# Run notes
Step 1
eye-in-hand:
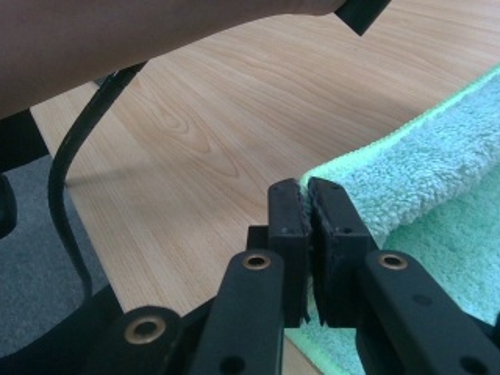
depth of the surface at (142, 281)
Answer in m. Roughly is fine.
Estimated at 0.19m.

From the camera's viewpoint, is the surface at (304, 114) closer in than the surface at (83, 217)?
No

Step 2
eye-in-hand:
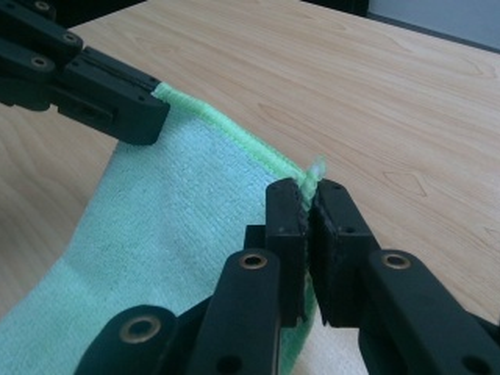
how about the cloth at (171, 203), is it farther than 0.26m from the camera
No

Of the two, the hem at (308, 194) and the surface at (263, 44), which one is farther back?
The surface at (263, 44) lies farther out.

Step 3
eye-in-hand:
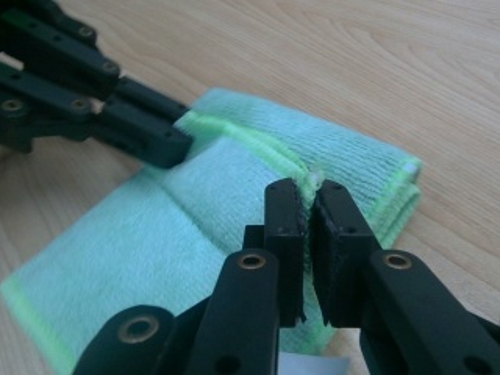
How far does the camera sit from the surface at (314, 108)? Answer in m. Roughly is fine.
Close to 0.19m.

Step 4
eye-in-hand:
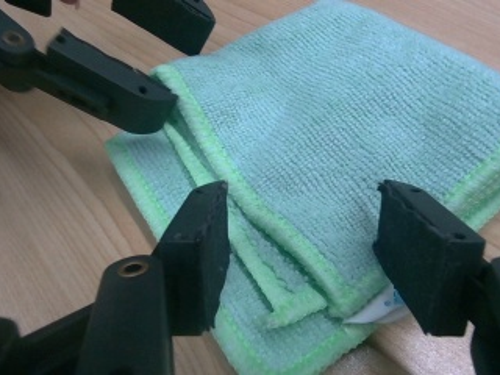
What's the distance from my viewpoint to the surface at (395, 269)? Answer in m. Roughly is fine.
It's about 0.08m away.

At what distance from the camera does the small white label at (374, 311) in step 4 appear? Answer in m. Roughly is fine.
About 0.09m.

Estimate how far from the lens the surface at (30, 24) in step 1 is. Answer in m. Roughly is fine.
0.16m, roughly.

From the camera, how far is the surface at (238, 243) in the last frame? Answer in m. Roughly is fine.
Looks like 0.10m.

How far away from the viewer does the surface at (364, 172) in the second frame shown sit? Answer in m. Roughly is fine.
The depth is 0.23m.

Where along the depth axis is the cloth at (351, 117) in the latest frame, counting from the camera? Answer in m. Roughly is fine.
Its depth is about 0.11m.

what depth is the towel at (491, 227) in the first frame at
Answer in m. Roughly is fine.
It's about 0.17m away.

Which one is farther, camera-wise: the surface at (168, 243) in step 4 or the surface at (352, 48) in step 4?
Farther: the surface at (352, 48) in step 4

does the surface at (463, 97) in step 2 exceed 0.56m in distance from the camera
No

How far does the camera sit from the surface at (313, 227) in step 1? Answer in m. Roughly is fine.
That's 0.09m.

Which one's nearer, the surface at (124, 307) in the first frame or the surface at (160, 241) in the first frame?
The surface at (124, 307) in the first frame sits closer.

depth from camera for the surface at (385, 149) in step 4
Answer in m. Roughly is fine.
Maybe 0.10m.

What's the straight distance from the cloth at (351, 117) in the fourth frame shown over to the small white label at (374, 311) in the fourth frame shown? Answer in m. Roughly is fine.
They're about 0.06m apart.

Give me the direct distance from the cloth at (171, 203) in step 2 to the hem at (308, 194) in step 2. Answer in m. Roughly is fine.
~0.06m

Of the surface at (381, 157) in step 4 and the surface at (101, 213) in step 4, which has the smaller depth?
I'd say the surface at (381, 157) in step 4.

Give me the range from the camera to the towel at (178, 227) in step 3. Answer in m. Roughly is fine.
0.12m.

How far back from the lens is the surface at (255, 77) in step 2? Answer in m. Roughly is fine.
0.33m from the camera.

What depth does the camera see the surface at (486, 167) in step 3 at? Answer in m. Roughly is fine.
Approximately 0.14m.

